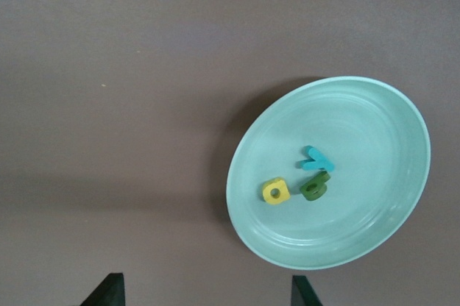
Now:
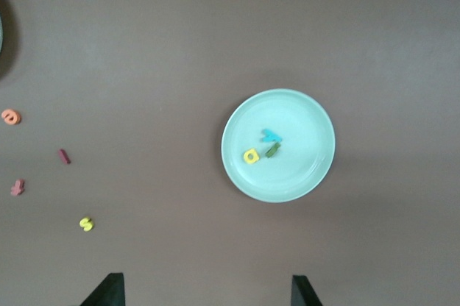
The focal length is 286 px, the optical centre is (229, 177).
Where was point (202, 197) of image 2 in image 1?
[177, 252]
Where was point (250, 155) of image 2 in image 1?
[275, 191]
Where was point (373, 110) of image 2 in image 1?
out of view
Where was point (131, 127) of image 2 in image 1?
[36, 117]
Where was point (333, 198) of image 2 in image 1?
[386, 259]
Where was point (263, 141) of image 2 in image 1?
[302, 167]
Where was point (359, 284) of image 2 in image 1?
out of view
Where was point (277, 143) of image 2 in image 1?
[325, 172]
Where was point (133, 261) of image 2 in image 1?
out of view
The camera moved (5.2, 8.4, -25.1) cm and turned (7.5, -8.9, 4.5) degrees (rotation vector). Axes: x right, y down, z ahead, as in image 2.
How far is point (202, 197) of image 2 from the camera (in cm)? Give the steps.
In image 1: (177, 252)
Lens distortion: small
Corrected for the turn = (177, 252) rotated by (-7.5, 8.9, -4.5) degrees = (228, 295)
Shift in y = 295 − 197 = 98 px
Pixels from centre = 295 − 177 = 118 px
Depth = (focal length × move down − pixels from centre × move ahead) / shift = (286 × 8.4 − 118 × (-25.1)) / 98 = (2402.4 − (-2961.8)) / 98 = 5364.2 / 98 = 54.7 cm
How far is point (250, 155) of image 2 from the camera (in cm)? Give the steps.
In image 1: (275, 191)
Lens distortion: small
Corrected for the turn = (275, 191) rotated by (-7.5, 8.9, -4.5) degrees = (326, 225)
Shift in x = 326 − 250 = 76 px
Pixels from centre = 326 − 229 = 97 px
Depth = (focal length × move right − pixels from centre × move ahead) / shift = (286 × 5.2 − 97 × (-25.1)) / 76 = (1487.2 − (-2434.7)) / 76 = 3921.9 / 76 = 51.6 cm
